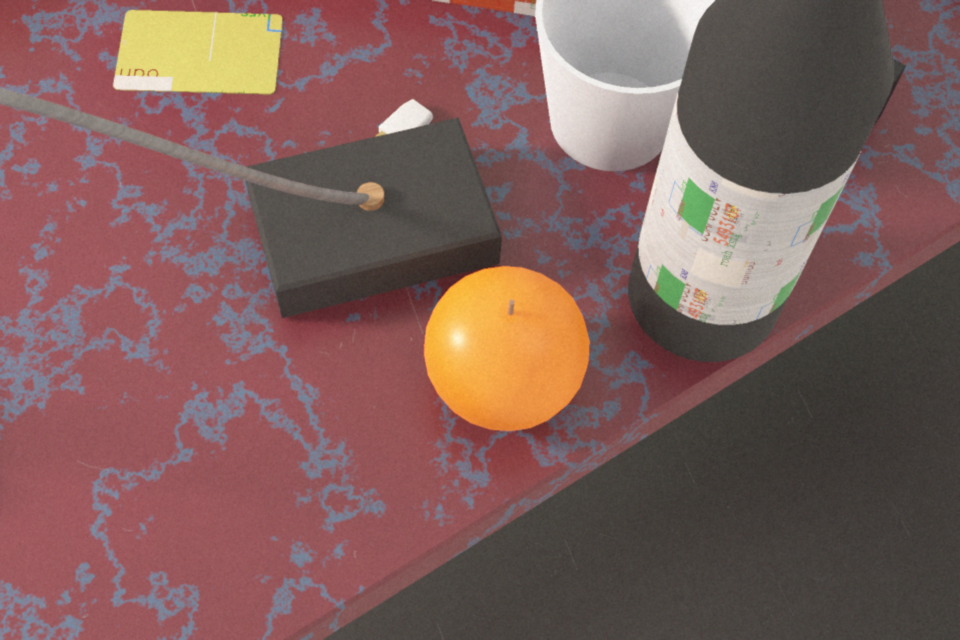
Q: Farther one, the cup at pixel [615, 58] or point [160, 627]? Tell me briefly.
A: The cup at pixel [615, 58] is deeper.
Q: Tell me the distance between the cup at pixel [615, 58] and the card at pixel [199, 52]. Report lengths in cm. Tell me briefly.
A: Straight line: 22.5 cm.
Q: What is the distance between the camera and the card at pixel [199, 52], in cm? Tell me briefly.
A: 72.4 cm.
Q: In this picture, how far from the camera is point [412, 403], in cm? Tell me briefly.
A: About 63.3 cm.
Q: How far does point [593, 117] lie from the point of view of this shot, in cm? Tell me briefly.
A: Looks like 64.7 cm.
